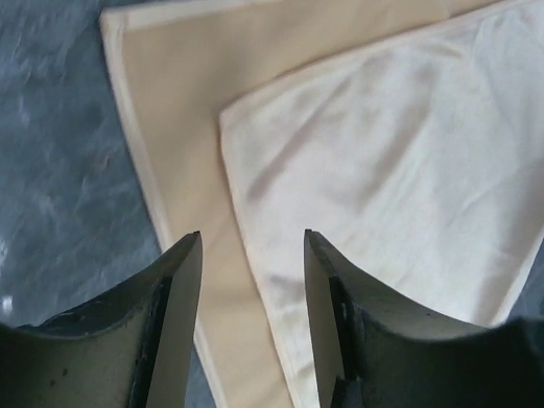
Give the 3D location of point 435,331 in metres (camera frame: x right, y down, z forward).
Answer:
(0.025, 0.020, 0.064)

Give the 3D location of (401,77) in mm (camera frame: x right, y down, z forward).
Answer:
(81, -79, 257)

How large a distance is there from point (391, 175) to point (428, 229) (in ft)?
0.183

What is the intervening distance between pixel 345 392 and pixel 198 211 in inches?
5.59

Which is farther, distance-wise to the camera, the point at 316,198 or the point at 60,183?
the point at 316,198

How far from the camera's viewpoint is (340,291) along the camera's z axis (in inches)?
3.63

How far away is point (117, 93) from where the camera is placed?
7.13 inches

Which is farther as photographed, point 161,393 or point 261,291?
point 261,291

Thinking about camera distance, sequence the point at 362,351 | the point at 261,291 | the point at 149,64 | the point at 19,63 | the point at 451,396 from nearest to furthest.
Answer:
the point at 451,396, the point at 362,351, the point at 19,63, the point at 149,64, the point at 261,291

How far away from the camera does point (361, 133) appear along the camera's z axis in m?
0.250

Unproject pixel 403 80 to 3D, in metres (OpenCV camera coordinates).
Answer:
(0.083, -0.078, 0.258)

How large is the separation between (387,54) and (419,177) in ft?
0.279

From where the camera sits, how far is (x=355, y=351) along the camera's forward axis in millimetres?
74

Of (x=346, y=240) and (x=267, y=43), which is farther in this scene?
(x=346, y=240)

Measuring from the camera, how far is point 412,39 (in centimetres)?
25.6

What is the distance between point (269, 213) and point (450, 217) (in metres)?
0.150

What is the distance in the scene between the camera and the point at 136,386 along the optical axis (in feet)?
0.221

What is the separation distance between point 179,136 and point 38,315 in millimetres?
106

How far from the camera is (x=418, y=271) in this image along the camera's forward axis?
0.978 ft

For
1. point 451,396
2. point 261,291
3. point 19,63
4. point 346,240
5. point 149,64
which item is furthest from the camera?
point 346,240

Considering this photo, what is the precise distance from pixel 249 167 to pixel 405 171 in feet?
0.376

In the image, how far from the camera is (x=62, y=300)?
0.615 feet

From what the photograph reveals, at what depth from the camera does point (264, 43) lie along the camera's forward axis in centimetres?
21.0
